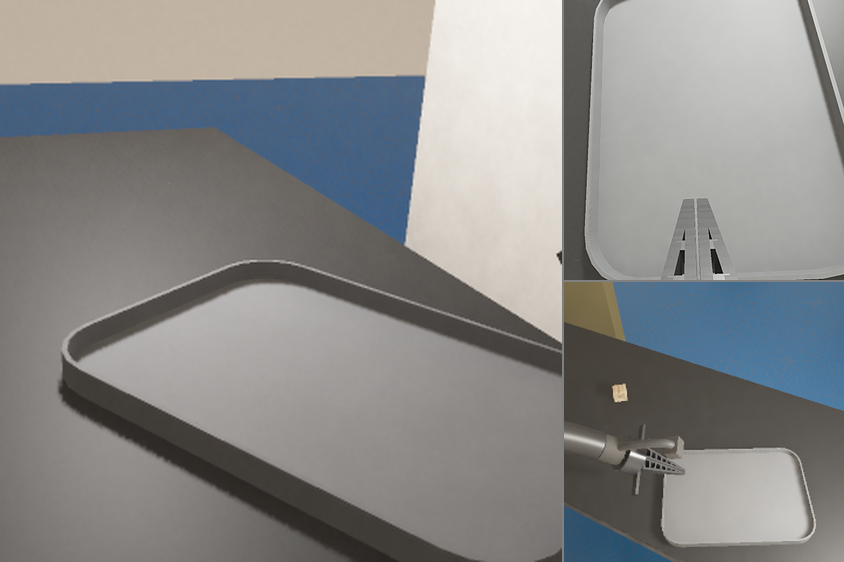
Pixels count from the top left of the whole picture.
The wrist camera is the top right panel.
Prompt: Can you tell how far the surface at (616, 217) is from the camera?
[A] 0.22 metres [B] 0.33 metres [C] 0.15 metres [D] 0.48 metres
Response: [A] 0.22 metres

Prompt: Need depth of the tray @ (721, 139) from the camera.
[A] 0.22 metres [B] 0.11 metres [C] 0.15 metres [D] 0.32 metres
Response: [A] 0.22 metres

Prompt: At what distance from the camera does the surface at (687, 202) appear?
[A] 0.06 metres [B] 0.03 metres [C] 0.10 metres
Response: [C] 0.10 metres

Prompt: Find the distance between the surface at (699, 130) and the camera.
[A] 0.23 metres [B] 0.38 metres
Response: [A] 0.23 metres

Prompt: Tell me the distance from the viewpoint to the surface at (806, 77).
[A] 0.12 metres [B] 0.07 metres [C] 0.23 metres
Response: [C] 0.23 metres

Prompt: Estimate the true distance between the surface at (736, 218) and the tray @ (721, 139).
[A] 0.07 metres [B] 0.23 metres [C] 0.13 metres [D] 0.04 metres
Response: [A] 0.07 metres

